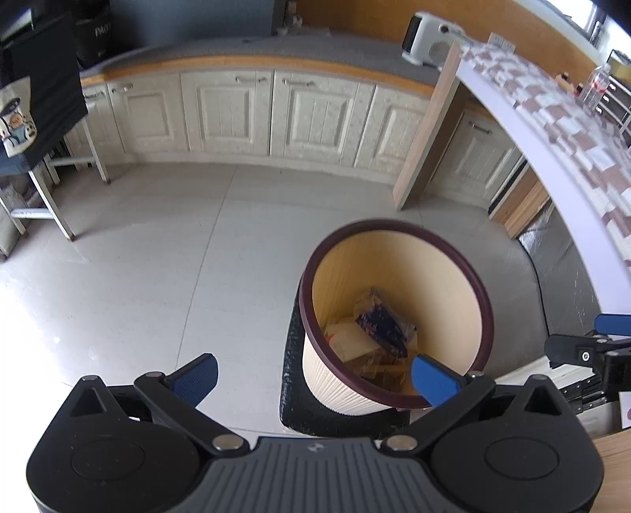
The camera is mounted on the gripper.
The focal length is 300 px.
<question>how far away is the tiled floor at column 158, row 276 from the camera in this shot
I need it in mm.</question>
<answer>about 854 mm</answer>
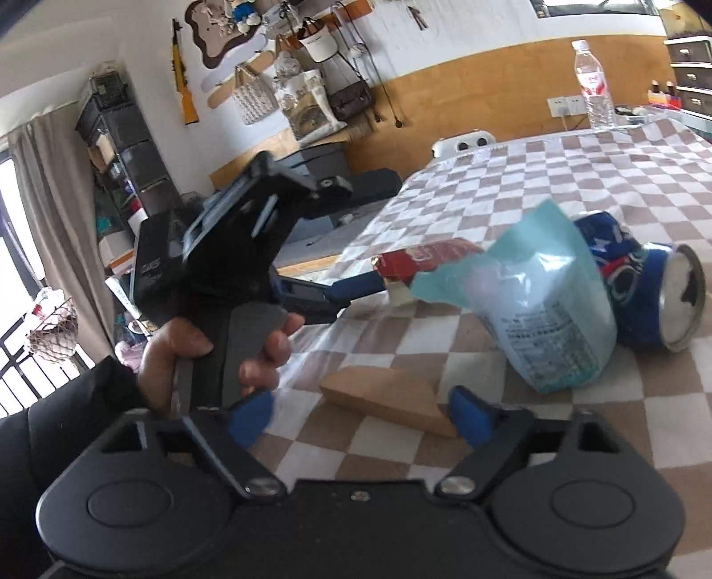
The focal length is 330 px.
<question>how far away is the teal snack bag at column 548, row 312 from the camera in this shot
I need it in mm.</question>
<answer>about 112 mm</answer>
